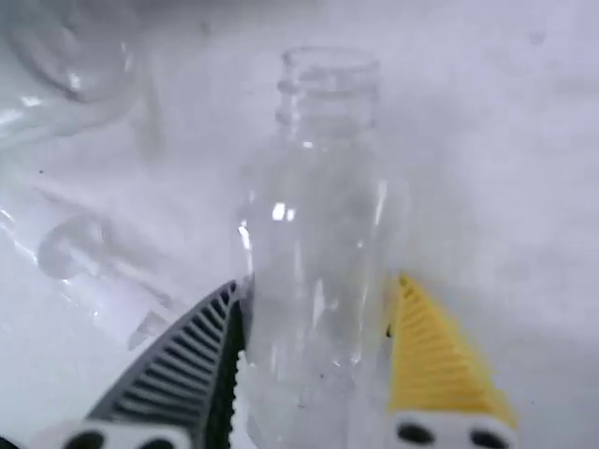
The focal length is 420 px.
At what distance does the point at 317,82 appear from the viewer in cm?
10.7

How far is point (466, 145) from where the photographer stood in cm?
10.0

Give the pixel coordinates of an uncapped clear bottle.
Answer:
(318, 235)

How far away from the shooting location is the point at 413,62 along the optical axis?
0.095 meters

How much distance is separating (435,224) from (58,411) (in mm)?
248

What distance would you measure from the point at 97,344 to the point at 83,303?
0.025 meters

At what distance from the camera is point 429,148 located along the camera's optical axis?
10.3cm

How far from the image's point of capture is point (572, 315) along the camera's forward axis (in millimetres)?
113

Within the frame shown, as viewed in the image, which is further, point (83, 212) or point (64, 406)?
point (64, 406)

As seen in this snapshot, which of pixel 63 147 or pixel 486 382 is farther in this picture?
pixel 63 147

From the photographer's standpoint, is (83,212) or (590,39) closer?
(590,39)

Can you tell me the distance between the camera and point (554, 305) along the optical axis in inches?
4.44

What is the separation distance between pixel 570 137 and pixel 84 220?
155 mm

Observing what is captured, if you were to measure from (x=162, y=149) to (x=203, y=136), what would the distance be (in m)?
0.016

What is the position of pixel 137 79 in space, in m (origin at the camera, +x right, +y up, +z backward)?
(-0.045, 0.041, -0.122)

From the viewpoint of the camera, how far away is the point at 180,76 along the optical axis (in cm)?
11.6

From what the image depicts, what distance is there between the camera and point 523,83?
90 millimetres

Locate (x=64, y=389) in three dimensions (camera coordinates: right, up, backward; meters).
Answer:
(-0.125, -0.092, -0.232)
